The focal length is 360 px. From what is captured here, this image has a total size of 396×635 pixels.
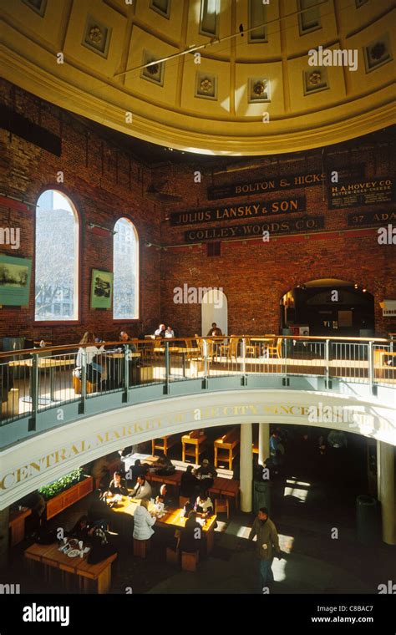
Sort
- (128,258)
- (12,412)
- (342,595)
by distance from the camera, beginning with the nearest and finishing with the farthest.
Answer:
1. (12,412)
2. (342,595)
3. (128,258)

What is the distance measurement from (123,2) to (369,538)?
14.3m

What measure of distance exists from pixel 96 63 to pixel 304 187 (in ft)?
25.2

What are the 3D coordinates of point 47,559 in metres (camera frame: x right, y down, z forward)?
(-3.00, 4.81, 7.25)

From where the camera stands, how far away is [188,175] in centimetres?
1468

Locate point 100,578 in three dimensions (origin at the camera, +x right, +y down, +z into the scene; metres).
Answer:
(-1.86, 4.98, 6.95)

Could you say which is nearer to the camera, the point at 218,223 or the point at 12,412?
the point at 12,412

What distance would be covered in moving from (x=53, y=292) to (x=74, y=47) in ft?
20.0

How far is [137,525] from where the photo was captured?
8.20 m

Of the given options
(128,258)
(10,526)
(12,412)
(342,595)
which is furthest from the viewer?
(128,258)

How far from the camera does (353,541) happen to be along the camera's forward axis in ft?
29.6

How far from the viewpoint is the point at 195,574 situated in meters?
7.77

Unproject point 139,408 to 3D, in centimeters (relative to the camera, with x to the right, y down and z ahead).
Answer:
(-112, 177, 704)

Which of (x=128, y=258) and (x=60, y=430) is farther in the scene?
(x=128, y=258)

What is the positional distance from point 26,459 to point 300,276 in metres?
10.8

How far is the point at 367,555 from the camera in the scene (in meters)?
8.51

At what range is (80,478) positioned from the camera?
11.1 metres

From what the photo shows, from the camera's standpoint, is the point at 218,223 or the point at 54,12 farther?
the point at 218,223

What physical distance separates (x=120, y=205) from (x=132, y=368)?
7830 mm

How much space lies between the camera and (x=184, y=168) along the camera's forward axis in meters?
14.7

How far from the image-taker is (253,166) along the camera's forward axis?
13.7 meters

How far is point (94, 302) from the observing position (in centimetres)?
1167

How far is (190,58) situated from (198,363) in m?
8.42
